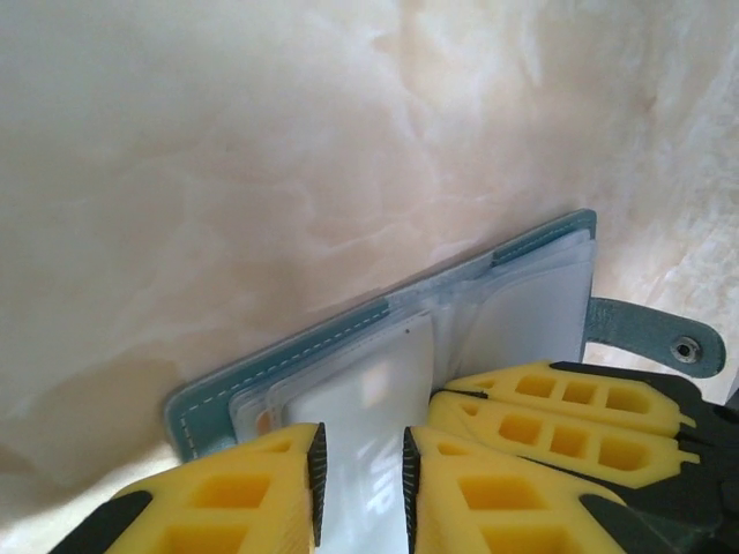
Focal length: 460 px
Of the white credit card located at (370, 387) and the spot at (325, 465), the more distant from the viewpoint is the white credit card located at (370, 387).
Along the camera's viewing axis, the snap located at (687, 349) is 16 centimetres out.
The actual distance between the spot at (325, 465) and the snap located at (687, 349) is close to 15 centimetres.
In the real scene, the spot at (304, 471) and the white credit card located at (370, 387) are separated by 5 centimetres, point to point.
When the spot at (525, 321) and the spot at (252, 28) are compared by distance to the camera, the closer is the spot at (252, 28).
